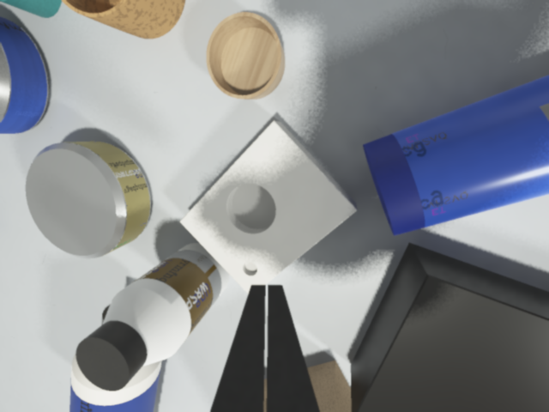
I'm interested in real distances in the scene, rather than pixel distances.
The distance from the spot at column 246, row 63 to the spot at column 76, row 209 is 153 mm.
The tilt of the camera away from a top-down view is 19 degrees.
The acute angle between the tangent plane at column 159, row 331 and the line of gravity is 29 degrees.
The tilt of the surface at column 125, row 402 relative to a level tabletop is 49 degrees.
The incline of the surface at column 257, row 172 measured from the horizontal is 0 degrees.
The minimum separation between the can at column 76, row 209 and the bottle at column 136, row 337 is 32 mm.
